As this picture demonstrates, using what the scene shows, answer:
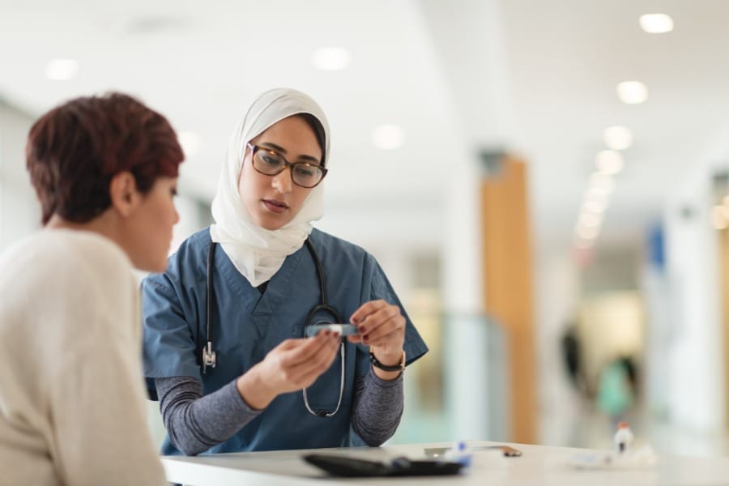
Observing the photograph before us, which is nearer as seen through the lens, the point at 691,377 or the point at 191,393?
the point at 191,393

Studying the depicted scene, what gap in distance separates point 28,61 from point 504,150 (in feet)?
13.8

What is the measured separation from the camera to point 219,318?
187cm

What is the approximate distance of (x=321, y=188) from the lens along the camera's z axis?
2053 mm

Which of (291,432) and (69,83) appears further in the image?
(69,83)

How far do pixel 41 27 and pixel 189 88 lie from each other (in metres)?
1.65

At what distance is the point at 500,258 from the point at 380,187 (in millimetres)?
3575

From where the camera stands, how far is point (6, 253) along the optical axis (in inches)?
50.2

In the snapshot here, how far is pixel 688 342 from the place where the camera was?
12117 mm

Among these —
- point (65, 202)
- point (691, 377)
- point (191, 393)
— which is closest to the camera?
point (65, 202)

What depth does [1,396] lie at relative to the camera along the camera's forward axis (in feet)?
3.95

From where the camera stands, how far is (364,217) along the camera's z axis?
1455 cm

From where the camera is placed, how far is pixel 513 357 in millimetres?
8656

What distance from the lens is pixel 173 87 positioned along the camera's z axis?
7.04m

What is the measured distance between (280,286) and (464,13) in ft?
12.4

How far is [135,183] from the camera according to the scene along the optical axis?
4.50 ft

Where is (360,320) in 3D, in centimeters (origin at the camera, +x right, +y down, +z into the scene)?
(-1, 14, 171)

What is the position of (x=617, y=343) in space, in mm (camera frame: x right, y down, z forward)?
(5978, 2362, 22625)

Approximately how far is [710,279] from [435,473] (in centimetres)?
994

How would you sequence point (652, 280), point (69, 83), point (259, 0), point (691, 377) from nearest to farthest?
point (259, 0) < point (69, 83) < point (691, 377) < point (652, 280)

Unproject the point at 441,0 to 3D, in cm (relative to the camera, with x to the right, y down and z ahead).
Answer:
(40, -126, 498)

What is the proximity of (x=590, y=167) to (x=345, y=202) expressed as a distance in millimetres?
3905

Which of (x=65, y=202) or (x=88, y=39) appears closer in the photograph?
(x=65, y=202)
